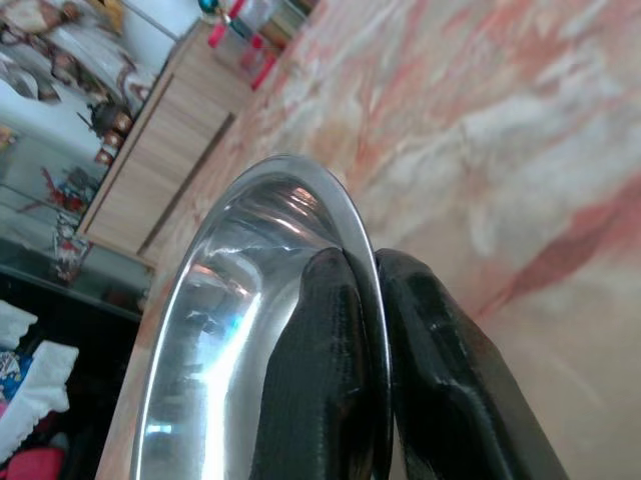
please estimate depth for the spot at (253, 375)
Answer in meters. Roughly is fine.
approximately 0.18 metres
Guess how far the spot at (139, 147) is from the lens. Answer in meters. Roughly is fine.
approximately 1.05 metres
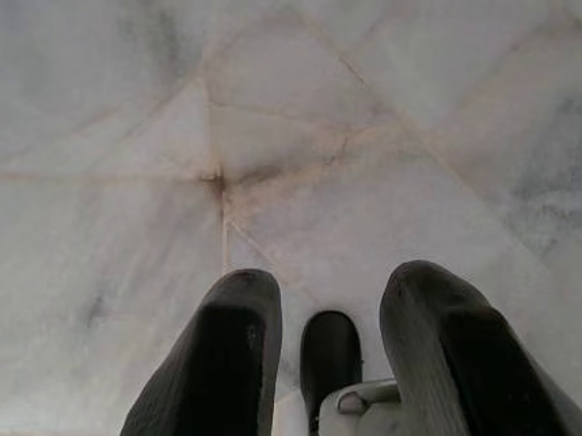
please estimate depth for the spot at (491, 150)
Answer in meters. Roughly is fine.
approximately 0.68 metres
Guess how far the spot at (380, 45) is from the lens. Answer in meters. Roughly is fine.
approximately 0.70 metres
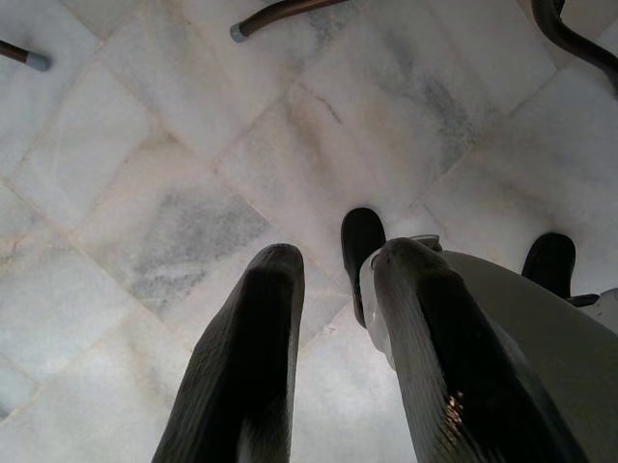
please estimate depth for the spot at (540, 231)
Answer in meters. Roughly is fine.
approximately 0.64 metres
Guess how far the spot at (313, 204) is from the lens. Answer in meters. Roughly is fine.
approximately 0.65 metres
